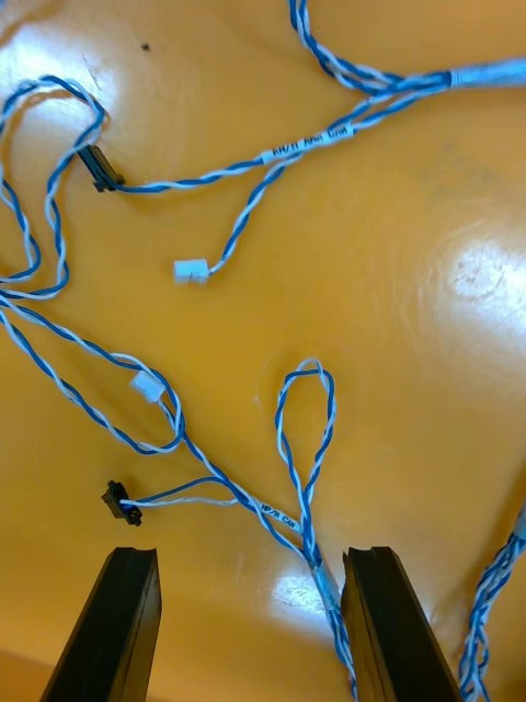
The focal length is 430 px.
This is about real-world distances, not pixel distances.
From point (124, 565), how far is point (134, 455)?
0.039 metres

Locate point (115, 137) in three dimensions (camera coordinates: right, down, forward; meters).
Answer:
(-0.035, -0.053, 0.107)

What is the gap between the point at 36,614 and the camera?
5.76 inches

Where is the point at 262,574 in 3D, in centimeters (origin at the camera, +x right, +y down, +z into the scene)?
(0.3, 7.4, 14.3)

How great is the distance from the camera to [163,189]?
0.109 meters

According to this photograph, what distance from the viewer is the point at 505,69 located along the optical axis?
0.099 metres

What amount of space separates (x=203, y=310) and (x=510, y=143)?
9.0cm

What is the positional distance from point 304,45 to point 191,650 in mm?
187

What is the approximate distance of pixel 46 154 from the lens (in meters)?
0.108

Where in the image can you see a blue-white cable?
(301, 440)

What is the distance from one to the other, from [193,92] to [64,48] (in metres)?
0.032

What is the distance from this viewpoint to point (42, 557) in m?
0.140

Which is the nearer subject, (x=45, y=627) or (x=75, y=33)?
(x=75, y=33)

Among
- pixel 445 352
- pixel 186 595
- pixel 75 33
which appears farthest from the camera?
pixel 186 595

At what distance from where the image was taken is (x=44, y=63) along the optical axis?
0.103m

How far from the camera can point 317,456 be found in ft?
0.430

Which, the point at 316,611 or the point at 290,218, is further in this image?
the point at 316,611

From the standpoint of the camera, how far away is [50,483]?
133mm
